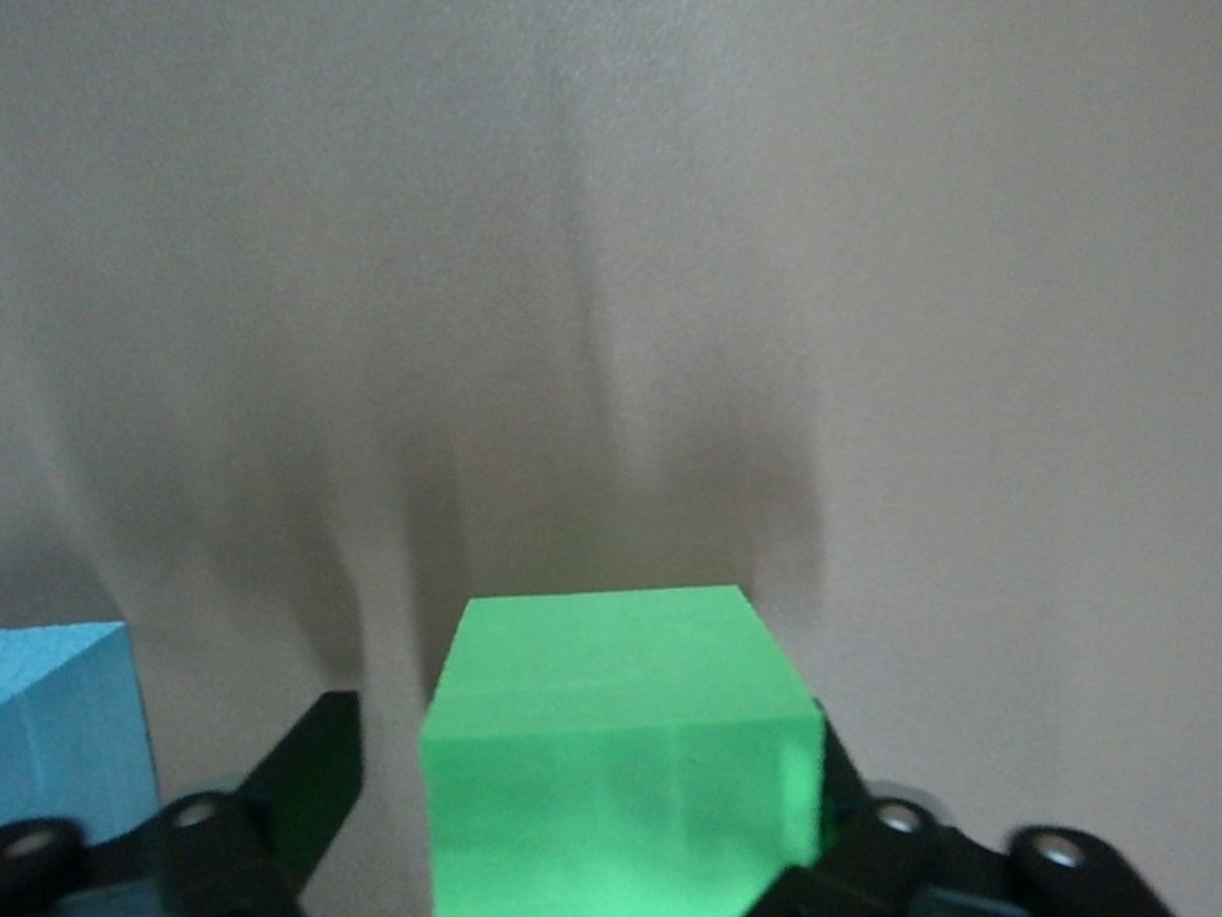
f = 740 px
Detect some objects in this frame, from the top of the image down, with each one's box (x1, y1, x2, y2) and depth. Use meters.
1. green block: [420, 586, 823, 917], 0.107 m
2. blue block: [0, 623, 158, 844], 0.142 m

